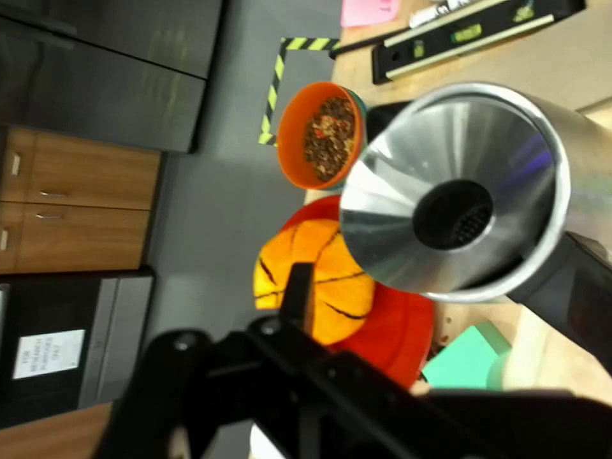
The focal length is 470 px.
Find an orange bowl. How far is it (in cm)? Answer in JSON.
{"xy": [294, 141], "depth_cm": 55.6}
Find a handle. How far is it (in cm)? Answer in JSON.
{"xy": [593, 306], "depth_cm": 14.5}
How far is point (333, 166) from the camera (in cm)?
54.9
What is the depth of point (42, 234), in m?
2.155
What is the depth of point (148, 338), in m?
2.628
